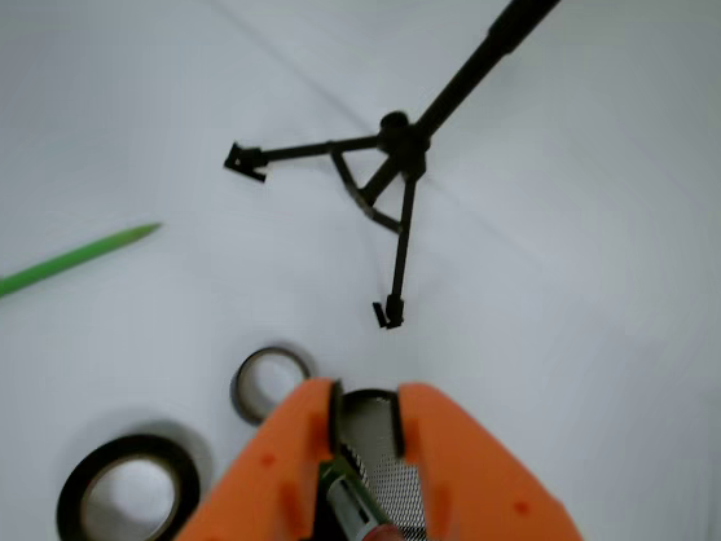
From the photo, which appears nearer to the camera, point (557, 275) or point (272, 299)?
point (272, 299)

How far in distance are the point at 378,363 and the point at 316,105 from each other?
0.802 feet

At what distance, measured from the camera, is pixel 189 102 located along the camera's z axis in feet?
1.174

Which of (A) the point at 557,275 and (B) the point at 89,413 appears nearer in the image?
(B) the point at 89,413

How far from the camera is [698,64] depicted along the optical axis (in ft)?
1.017

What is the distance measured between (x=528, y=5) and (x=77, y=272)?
289 millimetres

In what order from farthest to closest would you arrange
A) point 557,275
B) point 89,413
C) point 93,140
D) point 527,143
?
point 557,275, point 527,143, point 93,140, point 89,413

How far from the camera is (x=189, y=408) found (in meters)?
0.272

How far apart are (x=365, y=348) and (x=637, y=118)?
28.8 centimetres

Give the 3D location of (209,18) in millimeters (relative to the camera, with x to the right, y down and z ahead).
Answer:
(-130, -217, 397)

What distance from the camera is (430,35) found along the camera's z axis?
36.0cm

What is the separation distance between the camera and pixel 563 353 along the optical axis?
43.9 centimetres

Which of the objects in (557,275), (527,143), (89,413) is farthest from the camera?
(557,275)

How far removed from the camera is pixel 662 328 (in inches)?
18.80

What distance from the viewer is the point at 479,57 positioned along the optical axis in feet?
0.799

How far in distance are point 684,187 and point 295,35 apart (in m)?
0.365

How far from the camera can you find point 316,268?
35.1 cm

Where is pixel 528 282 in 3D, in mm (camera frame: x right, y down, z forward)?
(180, 13, 459)

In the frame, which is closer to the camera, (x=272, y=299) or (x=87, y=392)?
(x=87, y=392)

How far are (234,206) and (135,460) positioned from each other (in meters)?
0.181

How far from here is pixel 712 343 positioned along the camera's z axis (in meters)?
0.468

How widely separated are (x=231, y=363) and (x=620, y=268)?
0.393 meters

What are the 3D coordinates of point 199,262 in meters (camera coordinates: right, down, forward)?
(-0.109, -0.006, 0.312)
